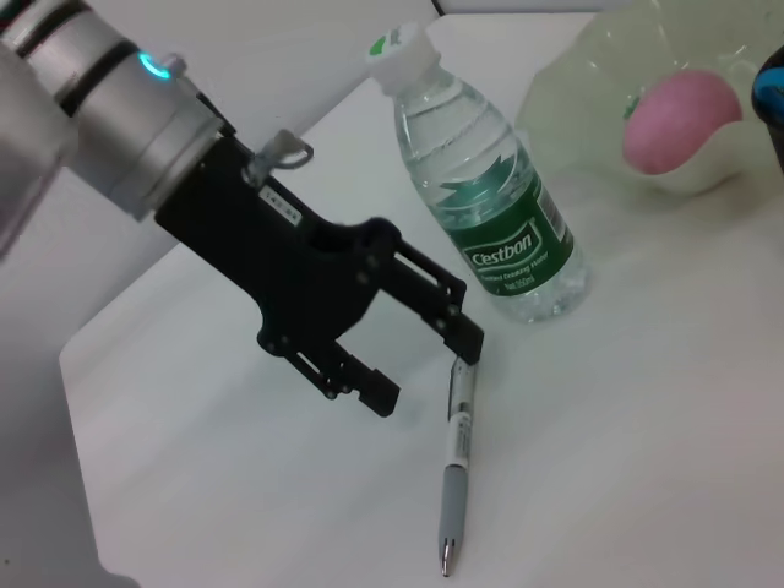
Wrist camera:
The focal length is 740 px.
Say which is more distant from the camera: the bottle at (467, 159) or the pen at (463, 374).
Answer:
The pen is the farther one.
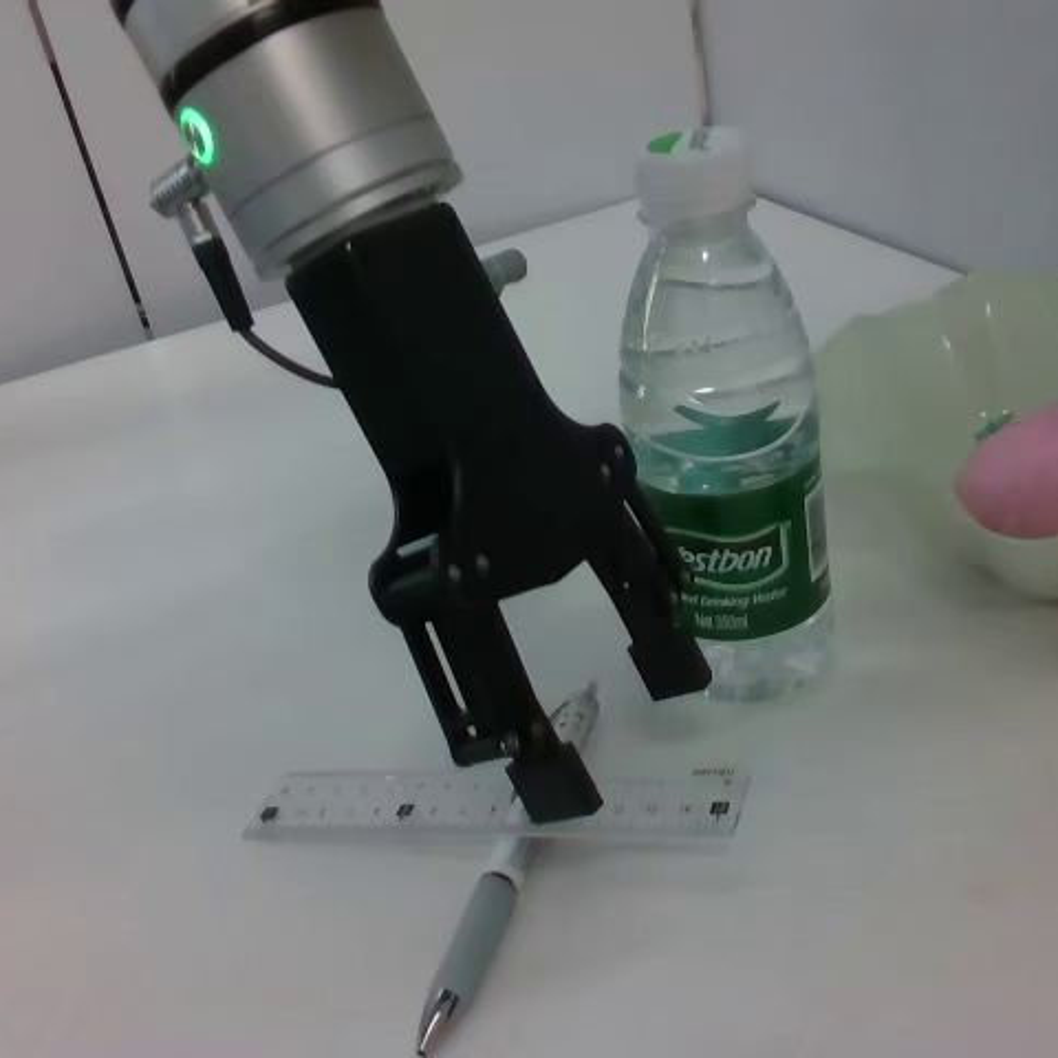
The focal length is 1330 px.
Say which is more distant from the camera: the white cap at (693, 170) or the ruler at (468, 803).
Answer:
The ruler is the farther one.
